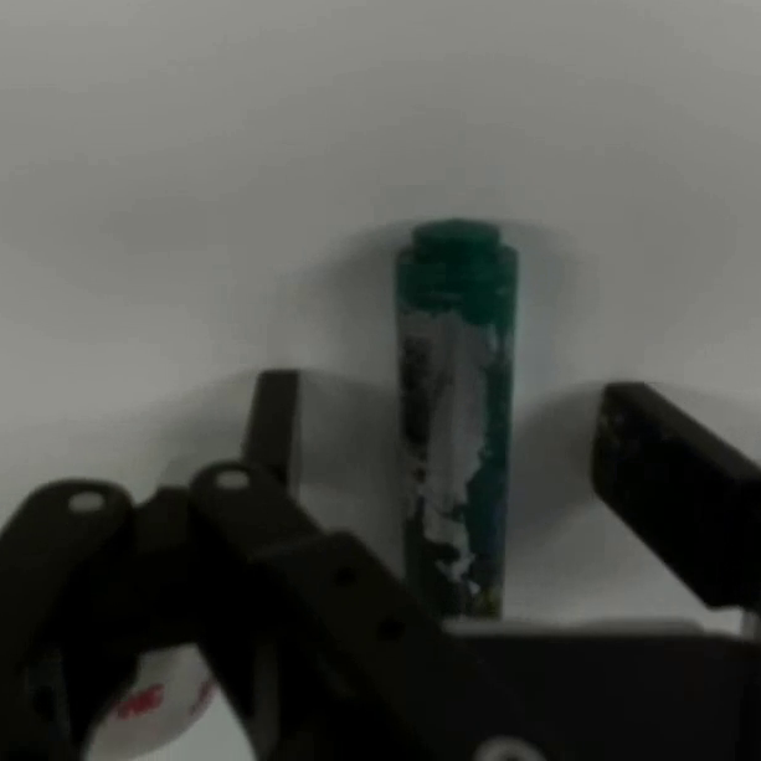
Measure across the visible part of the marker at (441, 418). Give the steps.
Physical size ≈ 1.8 cm
Edges: (401, 418), (510, 418)
Size in pixels = 510 - 401 = 109 px
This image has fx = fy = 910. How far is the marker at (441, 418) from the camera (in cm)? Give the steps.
Distance from the camera = focal length · physical size / size in pixels = 910 · 1.8 / 109 = 15.0 cm
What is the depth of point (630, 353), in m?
0.161
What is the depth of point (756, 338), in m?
0.160
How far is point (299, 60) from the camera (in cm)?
14.7
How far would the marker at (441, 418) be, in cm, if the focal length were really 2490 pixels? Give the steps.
Distance from the camera = focal length · physical size / size in pixels = 2490 · 1.8 / 109 = 41.1 cm
